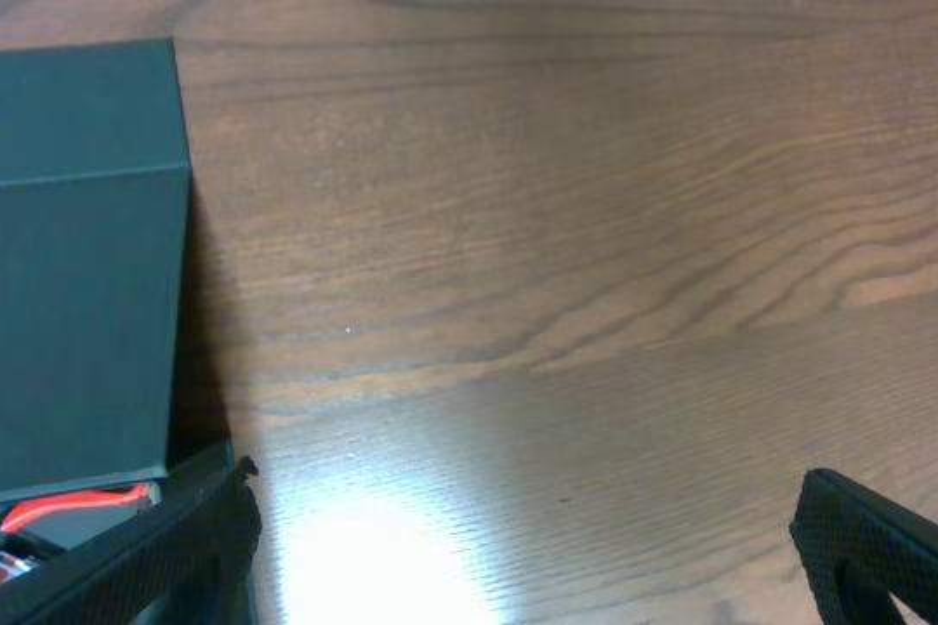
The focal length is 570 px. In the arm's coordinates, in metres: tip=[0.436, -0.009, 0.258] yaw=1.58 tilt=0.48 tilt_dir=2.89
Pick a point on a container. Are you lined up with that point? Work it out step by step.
Container: at (75, 261)
Going straight down, the gripper lands at: (467, 380)
Error right in the picture ~ -0.218 m
Error up in the picture ~ 0.069 m
Picture right, in the arm's axes = (cos(yaw), sin(yaw)) = (cos(1.58), sin(1.58)) = (-0.009, 1.000)
Picture up, in the arm's axes = (-sin(yaw), cos(yaw)) = (-1.000, -0.009)
Move = error right * picture right + error up * picture up = -0.218 * (-0.009, 1.000) + 0.069 * (-1.000, -0.009) = (-0.067, -0.219) m
Goal = tip + move = (0.436, -0.009) + (-0.067, -0.219) = (0.369, -0.228) m
Distance to move = sqrt((-0.067)**2 + (-0.219)**2) = 0.229 m
Lined up (within 0.02 m)? 0.229 >= 0.02, so no
